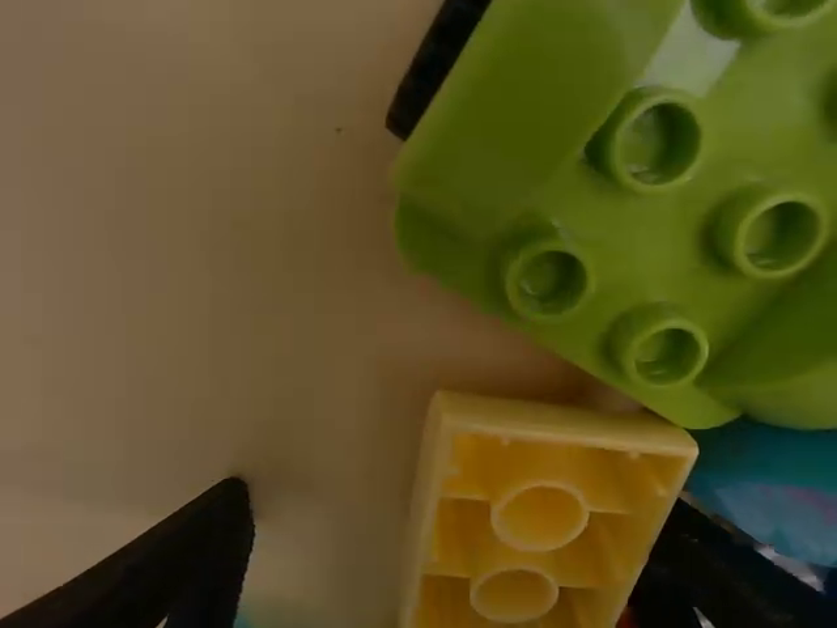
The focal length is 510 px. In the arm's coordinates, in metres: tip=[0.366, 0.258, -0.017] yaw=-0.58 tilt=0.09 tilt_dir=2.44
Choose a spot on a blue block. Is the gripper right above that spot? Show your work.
Blue block: at (778, 491)
Where the gripper would land: (432, 504)
Error right in the picture ≈ 0.047 m
Error up in the picture ≈ 0.023 m
Picture right, in the arm's axes = (cos(yaw), sin(yaw)) = (cos(-0.58), sin(-0.58)) = (0.836, -0.548)
Picture up, in the arm's axes = (-sin(yaw), cos(yaw)) = (0.548, 0.836)
Move = error right * picture right + error up * picture up = 0.047 * (0.836, -0.548) + 0.023 * (0.548, 0.836) = (0.052, -0.007) m
Goal = tip + move = (0.366, 0.258) + (0.052, -0.007) = (0.418, 0.251) m
Length of the move = sqrt(0.052^2 + (-0.007)^2) = 0.052 m
Lined up (within 0.02 m)? 0.052 >= 0.02, so no
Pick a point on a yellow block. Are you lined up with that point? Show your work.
Yellow block: at (563, 421)
Where the gripper would land: (432, 504)
Error right in the picture ≈ 0.019 m
Error up in the picture ≈ 0.034 m
Picture right, in the arm's axes = (cos(yaw), sin(yaw)) = (cos(-0.58), sin(-0.58)) = (0.836, -0.548)
Picture up, in the arm's axes = (-sin(yaw), cos(yaw)) = (0.548, 0.836)
Move = error right * picture right + error up * picture up = 0.019 * (0.836, -0.548) + 0.034 * (0.548, 0.836) = (0.035, 0.018) m
Goal = tip + move = (0.366, 0.258) + (0.035, 0.018) = (0.401, 0.276) m
Length of the move = sqrt(0.035^2 + 0.018^2) = 0.039 m
Lined up (within 0.02 m)? 0.039 >= 0.02, so no
